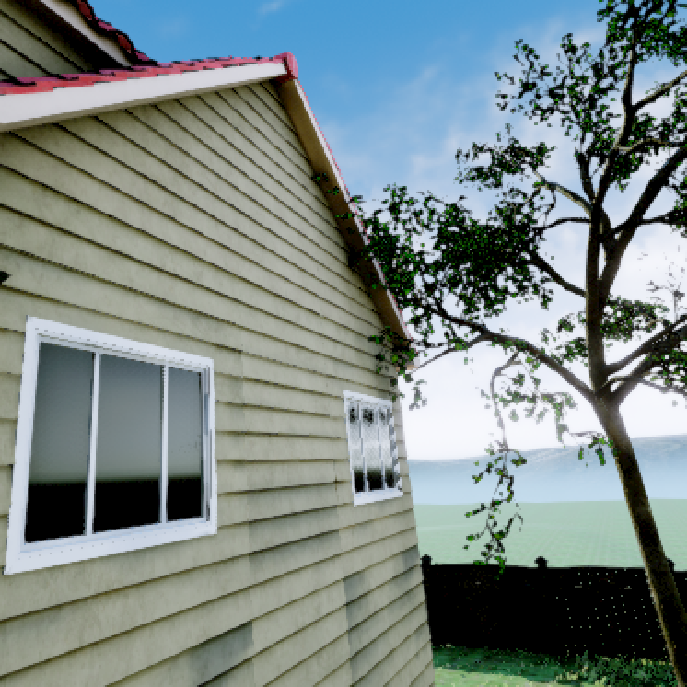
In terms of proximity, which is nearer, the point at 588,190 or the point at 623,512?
the point at 588,190

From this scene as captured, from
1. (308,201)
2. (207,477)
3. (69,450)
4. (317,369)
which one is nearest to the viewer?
(69,450)

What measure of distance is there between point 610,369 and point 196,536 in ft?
34.5

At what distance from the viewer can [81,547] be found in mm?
3594

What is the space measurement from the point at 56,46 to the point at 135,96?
3.30 feet

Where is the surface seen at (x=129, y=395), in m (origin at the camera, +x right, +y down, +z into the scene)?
(-1.57, 0.36, 4.20)

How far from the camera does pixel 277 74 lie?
22.3ft

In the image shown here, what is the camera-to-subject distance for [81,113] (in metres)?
3.76

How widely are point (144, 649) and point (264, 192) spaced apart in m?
4.56

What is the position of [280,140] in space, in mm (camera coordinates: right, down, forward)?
(-824, -2626, 7274)

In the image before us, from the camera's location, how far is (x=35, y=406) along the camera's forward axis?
3421 mm

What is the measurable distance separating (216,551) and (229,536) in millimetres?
220

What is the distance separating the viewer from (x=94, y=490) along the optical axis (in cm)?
380

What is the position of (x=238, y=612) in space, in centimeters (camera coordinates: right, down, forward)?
(-89, 213, 507)

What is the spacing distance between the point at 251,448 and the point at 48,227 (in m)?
2.84

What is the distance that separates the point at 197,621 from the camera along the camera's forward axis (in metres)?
4.57

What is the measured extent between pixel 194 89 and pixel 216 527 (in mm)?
3770

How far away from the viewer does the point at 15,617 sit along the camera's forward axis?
3.14 metres

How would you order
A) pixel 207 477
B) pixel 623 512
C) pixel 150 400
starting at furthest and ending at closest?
pixel 623 512 → pixel 207 477 → pixel 150 400

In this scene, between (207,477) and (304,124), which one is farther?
(304,124)

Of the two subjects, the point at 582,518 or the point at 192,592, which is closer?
the point at 192,592

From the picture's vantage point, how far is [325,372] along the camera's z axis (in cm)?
746

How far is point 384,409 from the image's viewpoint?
955 cm
